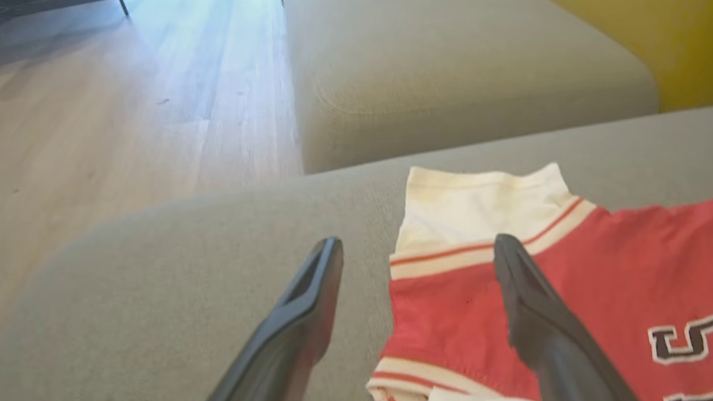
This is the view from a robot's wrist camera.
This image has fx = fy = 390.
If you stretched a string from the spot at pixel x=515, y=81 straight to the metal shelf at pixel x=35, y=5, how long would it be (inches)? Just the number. 87.9
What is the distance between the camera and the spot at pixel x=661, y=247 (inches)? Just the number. 9.4
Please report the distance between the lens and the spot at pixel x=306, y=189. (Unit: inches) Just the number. 14.1
